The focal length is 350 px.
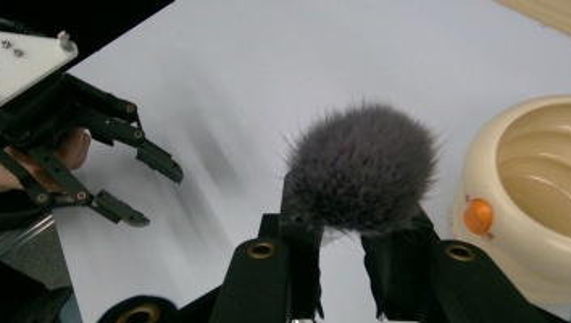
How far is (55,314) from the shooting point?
1.417 feet

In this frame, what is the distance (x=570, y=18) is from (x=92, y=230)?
0.531 meters

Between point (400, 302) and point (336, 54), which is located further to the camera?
point (336, 54)

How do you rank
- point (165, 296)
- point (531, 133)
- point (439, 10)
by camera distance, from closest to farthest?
point (531, 133)
point (165, 296)
point (439, 10)

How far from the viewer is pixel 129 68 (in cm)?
48.1

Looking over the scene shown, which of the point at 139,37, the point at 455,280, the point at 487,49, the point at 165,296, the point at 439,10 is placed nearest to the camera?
the point at 455,280

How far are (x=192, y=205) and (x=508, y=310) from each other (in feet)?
1.027

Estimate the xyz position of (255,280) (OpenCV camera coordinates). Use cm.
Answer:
(-0.5, 2.2, 6.4)

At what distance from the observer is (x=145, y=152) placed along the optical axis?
0.281 meters

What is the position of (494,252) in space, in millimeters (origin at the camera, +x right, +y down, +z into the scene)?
(115, 50, 185)

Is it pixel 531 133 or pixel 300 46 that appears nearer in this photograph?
pixel 531 133

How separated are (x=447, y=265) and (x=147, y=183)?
0.352 metres

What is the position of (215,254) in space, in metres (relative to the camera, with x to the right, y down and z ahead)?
(-0.061, 0.081, 0.307)

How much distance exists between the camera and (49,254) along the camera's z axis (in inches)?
45.65

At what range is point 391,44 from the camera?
36.4 centimetres

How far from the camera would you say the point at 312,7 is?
0.431 meters

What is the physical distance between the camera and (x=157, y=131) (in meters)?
0.405

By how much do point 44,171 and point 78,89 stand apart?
0.065 meters

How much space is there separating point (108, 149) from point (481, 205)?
391mm

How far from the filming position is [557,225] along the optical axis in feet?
0.736

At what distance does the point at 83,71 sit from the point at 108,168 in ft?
0.641

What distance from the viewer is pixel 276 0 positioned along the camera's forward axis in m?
0.459
